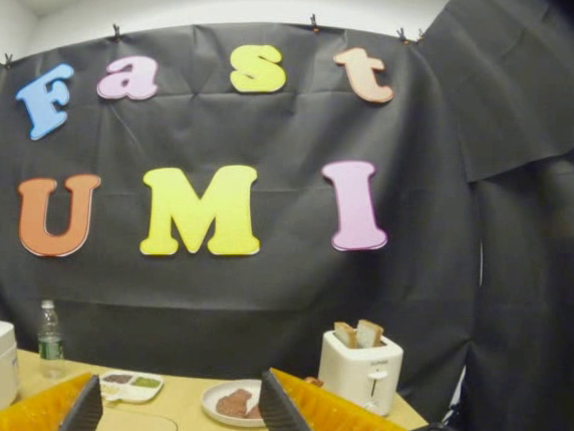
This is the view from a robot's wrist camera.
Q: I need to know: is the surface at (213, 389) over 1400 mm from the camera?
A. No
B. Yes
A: A.
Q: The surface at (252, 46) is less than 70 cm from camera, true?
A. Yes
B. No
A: B.
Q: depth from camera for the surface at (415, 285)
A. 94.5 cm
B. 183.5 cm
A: A.
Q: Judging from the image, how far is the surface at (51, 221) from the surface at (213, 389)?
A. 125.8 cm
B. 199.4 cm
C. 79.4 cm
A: C.
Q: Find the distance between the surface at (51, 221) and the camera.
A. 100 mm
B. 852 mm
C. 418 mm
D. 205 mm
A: B.
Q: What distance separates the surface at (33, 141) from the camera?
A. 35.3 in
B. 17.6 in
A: A.
